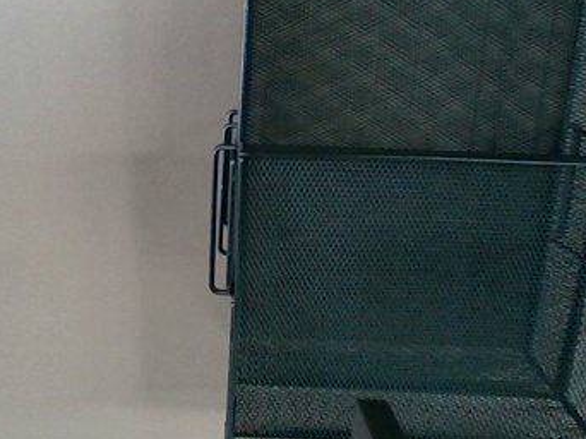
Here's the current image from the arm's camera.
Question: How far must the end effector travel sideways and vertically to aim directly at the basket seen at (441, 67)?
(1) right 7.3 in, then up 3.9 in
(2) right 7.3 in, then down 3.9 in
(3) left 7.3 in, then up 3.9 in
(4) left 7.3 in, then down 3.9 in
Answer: 1

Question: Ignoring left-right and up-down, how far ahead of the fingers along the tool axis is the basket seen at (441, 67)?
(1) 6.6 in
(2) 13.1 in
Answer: 2

